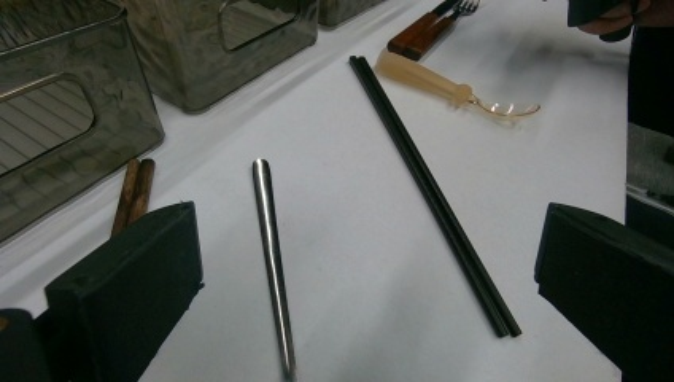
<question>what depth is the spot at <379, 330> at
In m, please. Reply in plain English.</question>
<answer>The spot at <379, 330> has a depth from the camera of 0.151m.</answer>
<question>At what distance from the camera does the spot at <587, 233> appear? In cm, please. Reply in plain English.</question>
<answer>The spot at <587, 233> has a depth from the camera of 7.1cm.</answer>
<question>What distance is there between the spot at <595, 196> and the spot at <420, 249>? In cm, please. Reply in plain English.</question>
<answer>The 3D distance between the spot at <595, 196> and the spot at <420, 249> comes to 13.0cm.</answer>
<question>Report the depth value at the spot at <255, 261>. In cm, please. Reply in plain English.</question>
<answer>The spot at <255, 261> appears at a camera distance of 16.7cm.</answer>
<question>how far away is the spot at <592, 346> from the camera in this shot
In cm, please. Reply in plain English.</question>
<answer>The depth of the spot at <592, 346> is 15.4cm.</answer>
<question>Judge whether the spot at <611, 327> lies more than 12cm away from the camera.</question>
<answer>No.</answer>
